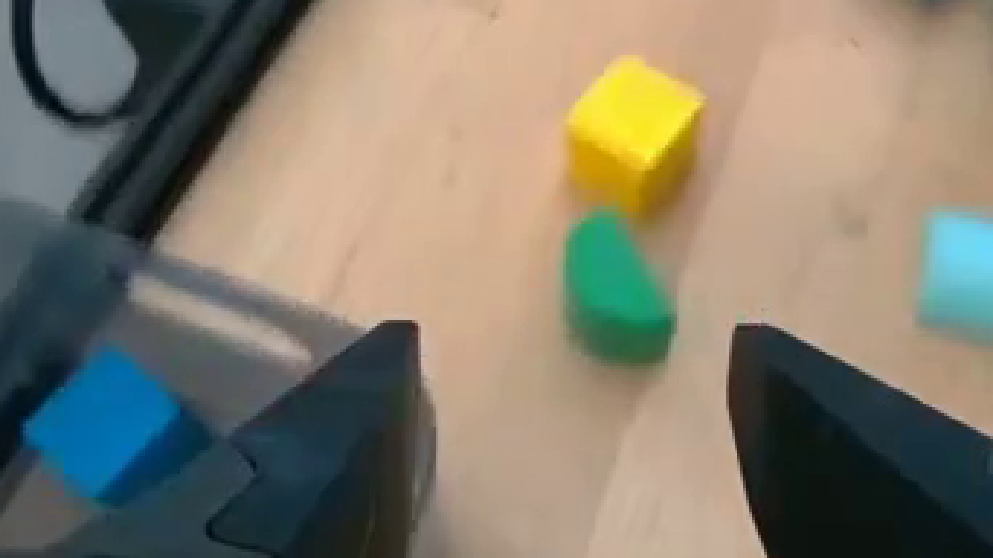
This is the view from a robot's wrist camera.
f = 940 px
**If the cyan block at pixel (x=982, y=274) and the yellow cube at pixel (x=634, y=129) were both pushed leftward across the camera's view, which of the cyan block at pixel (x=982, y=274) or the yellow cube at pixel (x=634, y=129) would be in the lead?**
the yellow cube

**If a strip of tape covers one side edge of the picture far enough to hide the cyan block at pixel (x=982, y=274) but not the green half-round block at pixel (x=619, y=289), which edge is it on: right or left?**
right

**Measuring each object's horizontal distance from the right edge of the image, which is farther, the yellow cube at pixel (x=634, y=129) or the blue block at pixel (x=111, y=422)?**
the blue block

